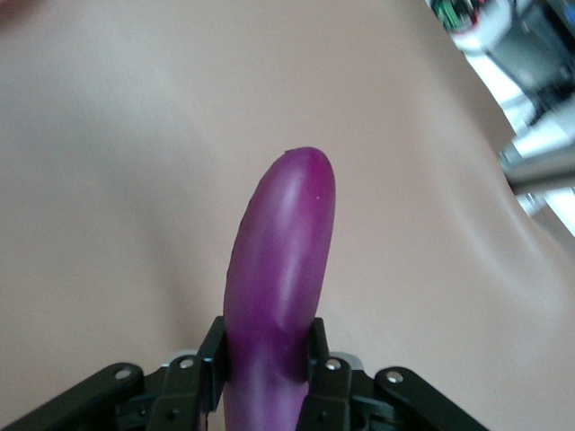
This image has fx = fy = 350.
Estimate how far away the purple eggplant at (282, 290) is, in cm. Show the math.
Actual size ≈ 3.6 cm
Edge pixels: (227, 282), (319, 296)
Apparent size = sqrt((319 - 227)^2 + (296 - 282)^2) = 93 px
Distance = focal length * actual size / apparent size = 350 * 3.6 / 93 = 13.5 cm
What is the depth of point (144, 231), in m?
0.332
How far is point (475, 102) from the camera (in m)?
0.402
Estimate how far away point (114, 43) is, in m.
0.341
